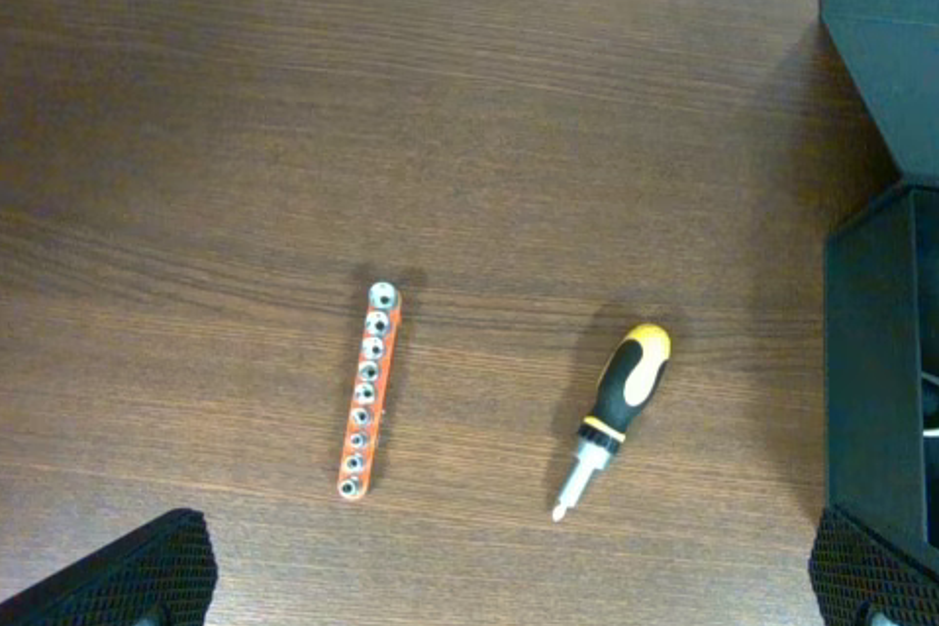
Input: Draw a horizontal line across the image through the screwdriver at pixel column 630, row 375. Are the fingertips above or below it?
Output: below
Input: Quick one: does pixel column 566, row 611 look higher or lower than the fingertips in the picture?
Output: lower
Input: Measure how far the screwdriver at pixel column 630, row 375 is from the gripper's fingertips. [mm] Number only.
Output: 258
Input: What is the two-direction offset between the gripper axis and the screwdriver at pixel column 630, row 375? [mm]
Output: right: 61, down: 109
